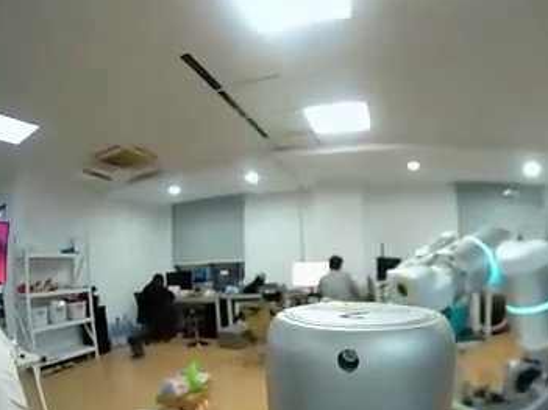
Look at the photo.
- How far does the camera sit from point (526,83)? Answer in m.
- The range from the camera to point (526,83) is 2.101 m.
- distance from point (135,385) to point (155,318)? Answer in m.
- The segment joining point (135,385) and point (155,318) has a length of 2.220 m.
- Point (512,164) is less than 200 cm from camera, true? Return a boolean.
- False
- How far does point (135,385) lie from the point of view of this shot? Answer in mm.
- Point (135,385) appears at a camera distance of 2901 mm.
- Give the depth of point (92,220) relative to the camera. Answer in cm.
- The distance between the lens and point (92,220) is 469.3 cm.
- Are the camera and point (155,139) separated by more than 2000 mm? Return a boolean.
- True
